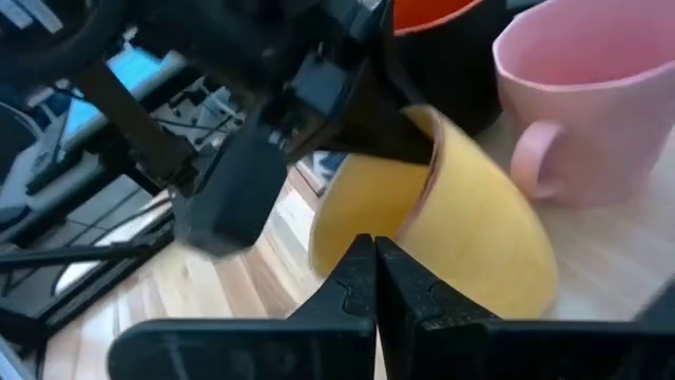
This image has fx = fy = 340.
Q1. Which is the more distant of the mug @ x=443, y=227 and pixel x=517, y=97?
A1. pixel x=517, y=97

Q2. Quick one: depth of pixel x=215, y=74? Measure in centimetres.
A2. approx. 13.5 cm

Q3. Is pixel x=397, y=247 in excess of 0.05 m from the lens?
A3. yes

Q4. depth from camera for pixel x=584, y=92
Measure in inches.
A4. approx. 6.1 in

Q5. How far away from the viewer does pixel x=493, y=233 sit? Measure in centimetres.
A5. approx. 13.0 cm

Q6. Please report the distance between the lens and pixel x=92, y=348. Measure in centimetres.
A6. approx. 53.4 cm

